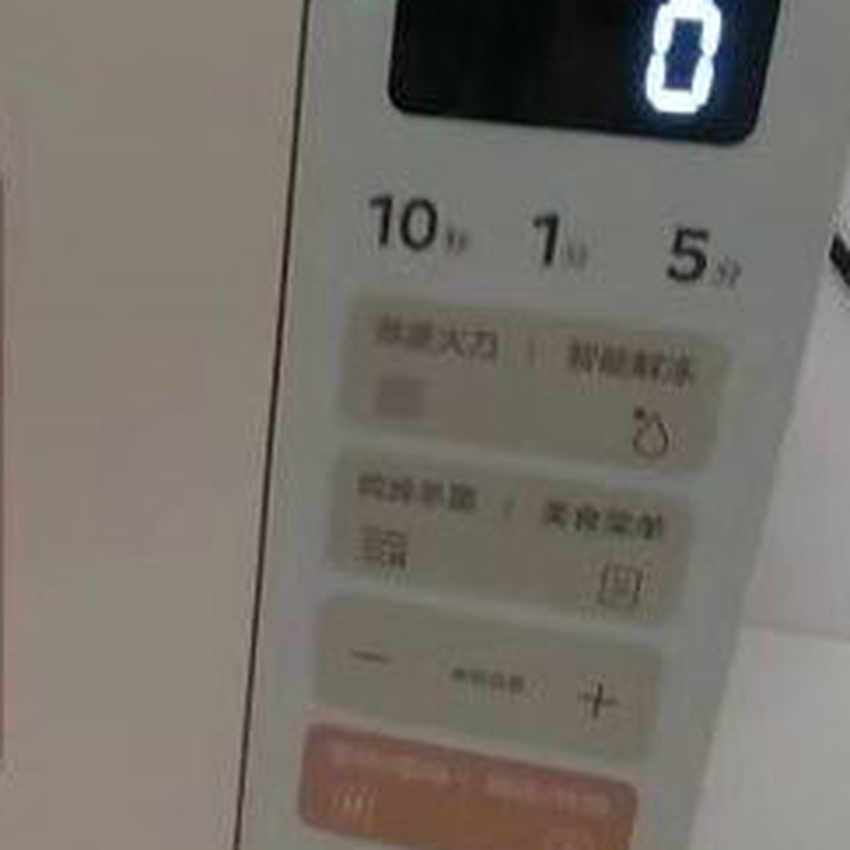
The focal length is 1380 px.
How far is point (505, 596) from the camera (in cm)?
23.1
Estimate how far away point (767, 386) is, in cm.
20.8
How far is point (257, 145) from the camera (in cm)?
21.7
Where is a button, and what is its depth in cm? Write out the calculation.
Position in the image: (428, 666)
Endpoints: (318, 649), (656, 707)
Span in pixels = √((656 - 318)² + (707 - 649)²) = 343 px
True span ≈ 5.8 cm
Depth = focal length · true span / span in pixels = 1380 · 5.8 / 343 = 23.3 cm
